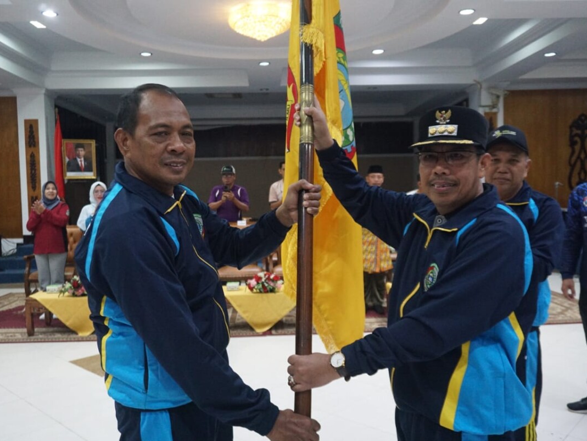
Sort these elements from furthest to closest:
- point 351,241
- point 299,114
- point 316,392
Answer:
point 316,392 → point 351,241 → point 299,114

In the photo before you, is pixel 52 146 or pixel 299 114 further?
pixel 52 146

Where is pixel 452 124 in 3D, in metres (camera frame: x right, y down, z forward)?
(0.45, -0.27, 1.31)

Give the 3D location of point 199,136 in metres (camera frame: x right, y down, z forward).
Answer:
(-2.62, -2.34, 12.60)

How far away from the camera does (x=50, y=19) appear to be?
523 cm

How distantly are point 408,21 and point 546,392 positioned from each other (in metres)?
4.60

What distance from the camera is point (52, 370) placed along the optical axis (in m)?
3.82

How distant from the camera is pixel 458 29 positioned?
598cm

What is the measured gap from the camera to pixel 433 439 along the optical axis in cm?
128

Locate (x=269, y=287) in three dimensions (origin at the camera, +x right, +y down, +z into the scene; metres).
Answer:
(-0.25, 0.69, 4.70)

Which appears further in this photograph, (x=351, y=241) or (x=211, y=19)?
(x=211, y=19)

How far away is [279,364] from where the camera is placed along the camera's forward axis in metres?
3.88

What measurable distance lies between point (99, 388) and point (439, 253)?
10.2ft

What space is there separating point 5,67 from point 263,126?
6.87 meters

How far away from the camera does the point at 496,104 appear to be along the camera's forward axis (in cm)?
847

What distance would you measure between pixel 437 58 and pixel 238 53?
358cm

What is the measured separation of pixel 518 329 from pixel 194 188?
12373 mm

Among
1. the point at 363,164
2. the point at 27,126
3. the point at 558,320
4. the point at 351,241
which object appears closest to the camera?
the point at 351,241

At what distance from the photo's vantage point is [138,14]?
5482 millimetres

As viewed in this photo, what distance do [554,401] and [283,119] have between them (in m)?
10.4

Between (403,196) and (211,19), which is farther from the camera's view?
(211,19)

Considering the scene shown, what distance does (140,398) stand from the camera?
120 centimetres

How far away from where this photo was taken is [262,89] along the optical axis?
374 inches
